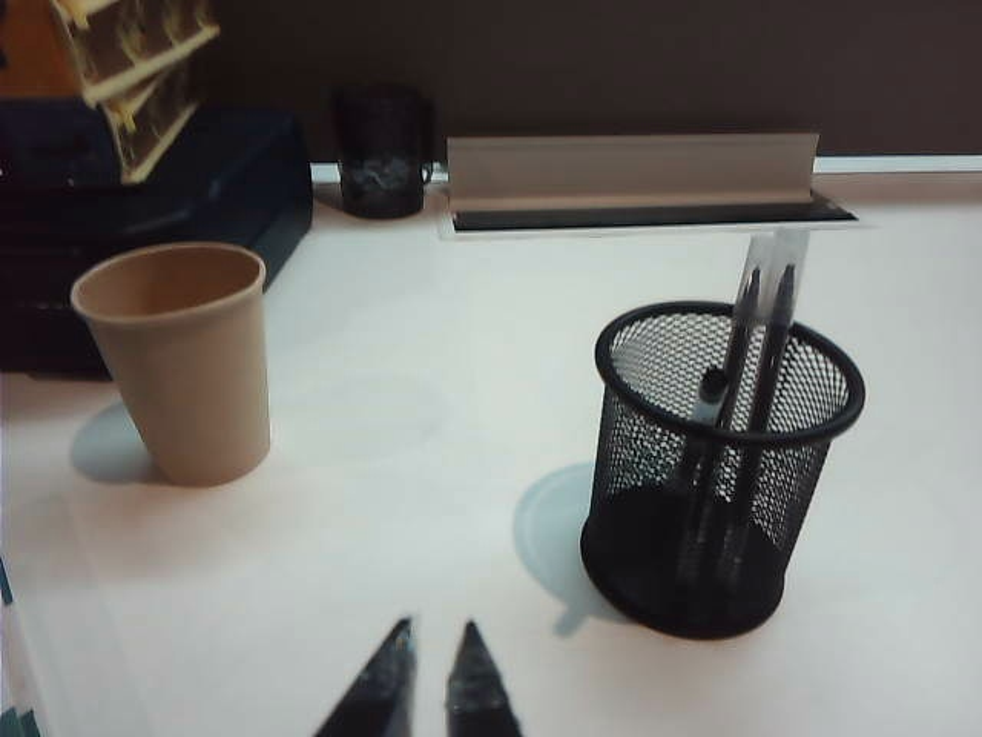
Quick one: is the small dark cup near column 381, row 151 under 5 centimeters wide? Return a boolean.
false
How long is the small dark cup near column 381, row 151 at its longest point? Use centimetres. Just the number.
11.9
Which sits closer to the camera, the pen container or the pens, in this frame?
pen container
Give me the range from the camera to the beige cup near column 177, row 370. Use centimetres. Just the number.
28.6
